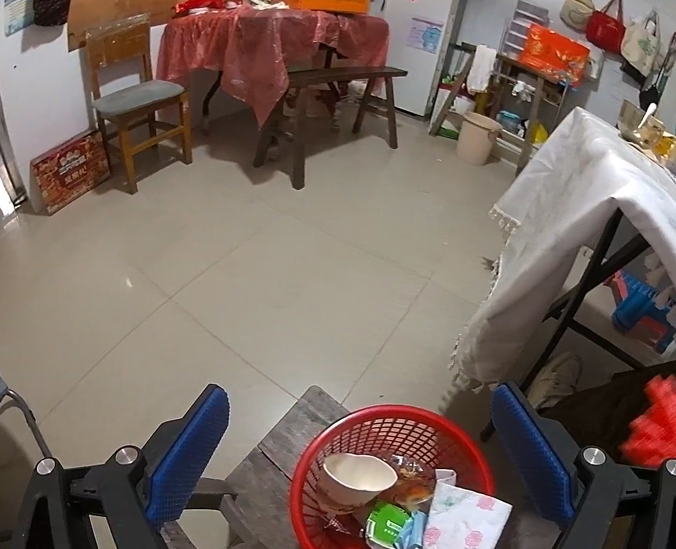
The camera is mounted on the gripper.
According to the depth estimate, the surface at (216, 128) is 1.8 m from the camera.
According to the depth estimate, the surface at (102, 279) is 0.9 m from the camera.
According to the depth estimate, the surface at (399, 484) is 0.3 m from the camera.
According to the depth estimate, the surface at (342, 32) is 1.2 m from the camera.
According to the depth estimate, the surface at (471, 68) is 1.8 m from the camera.
